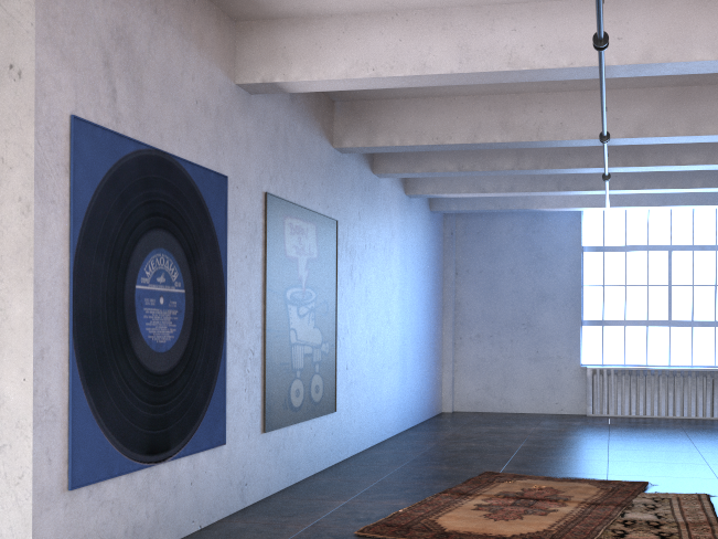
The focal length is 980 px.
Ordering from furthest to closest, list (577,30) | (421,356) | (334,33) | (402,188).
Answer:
(421,356)
(402,188)
(334,33)
(577,30)

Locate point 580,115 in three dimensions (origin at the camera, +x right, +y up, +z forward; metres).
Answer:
(2.29, 1.58, 10.12)

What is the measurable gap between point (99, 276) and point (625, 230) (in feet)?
42.4

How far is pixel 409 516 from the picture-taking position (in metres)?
7.58

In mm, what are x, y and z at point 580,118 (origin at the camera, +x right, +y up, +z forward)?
(2288, 1550, 10122)

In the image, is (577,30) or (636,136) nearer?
(577,30)

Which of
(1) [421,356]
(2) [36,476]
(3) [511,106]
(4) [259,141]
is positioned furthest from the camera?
(1) [421,356]

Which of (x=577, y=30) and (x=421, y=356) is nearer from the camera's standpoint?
(x=577, y=30)

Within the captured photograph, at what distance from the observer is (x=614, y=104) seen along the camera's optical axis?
1004 centimetres

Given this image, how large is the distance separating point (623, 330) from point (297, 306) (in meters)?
9.30

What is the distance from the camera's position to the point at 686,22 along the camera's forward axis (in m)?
7.17

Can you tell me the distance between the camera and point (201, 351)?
7.28 m

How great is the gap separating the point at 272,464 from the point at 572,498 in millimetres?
2689

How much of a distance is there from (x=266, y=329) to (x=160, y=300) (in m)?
2.04

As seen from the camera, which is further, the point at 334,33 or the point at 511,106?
the point at 511,106

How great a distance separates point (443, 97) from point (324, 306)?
8.37 ft

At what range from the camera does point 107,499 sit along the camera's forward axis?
233 inches

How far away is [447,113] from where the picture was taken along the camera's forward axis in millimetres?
10485

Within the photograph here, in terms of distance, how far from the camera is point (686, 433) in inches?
551

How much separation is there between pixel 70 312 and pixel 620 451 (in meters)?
8.26

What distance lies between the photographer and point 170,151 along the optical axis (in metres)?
6.87

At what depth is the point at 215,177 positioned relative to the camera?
24.9ft

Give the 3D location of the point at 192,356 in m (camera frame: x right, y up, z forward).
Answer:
(-1.21, -0.63, 7.13)
